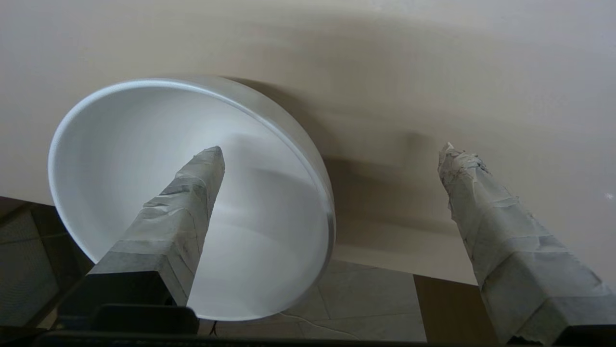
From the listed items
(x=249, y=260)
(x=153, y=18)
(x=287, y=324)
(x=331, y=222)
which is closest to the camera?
(x=331, y=222)

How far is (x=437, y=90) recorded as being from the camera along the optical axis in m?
0.14

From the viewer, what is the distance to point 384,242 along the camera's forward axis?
19.2 centimetres

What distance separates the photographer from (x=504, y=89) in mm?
141

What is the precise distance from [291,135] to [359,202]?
0.09m

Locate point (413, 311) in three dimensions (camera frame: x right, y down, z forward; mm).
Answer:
(528, 688, 1563)

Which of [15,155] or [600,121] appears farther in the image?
[15,155]

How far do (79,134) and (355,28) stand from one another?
11.9 centimetres

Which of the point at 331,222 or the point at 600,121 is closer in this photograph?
the point at 331,222

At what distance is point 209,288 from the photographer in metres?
0.16

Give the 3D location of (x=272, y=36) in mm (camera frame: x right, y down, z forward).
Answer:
(-17, -63, 140)

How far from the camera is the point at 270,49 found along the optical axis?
14.2cm

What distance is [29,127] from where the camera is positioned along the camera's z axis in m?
0.17

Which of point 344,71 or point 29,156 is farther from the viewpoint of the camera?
point 29,156

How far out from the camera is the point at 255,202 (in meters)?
0.18

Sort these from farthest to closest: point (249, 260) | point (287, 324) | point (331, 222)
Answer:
point (287, 324) > point (249, 260) > point (331, 222)

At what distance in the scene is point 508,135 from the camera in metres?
0.15

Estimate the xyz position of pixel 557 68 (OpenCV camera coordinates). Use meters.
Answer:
(0.109, -0.048, 0.135)

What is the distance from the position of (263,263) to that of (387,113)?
101mm

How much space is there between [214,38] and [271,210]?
0.303ft

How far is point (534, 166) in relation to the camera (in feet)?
0.52

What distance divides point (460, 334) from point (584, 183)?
0.37 meters

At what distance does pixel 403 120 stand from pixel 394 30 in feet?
0.14
